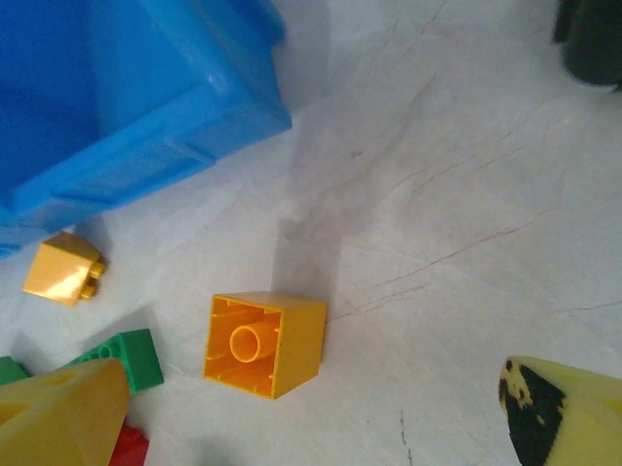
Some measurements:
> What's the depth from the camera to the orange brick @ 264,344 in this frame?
It's 140 millimetres away.
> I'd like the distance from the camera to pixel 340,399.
I'd say 162 millimetres.
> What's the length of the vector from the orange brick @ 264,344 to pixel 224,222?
Roughly 79 millimetres.
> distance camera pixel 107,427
86 millimetres, roughly.
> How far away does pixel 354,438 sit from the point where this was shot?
158 millimetres, roughly.
